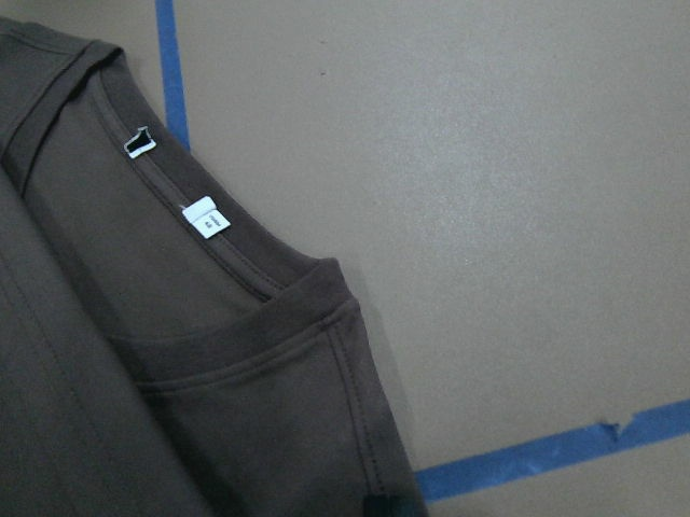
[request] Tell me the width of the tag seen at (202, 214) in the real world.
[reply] About 1.1 cm.
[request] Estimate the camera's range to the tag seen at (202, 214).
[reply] The camera is 21.2 cm from the tag seen at (202, 214).
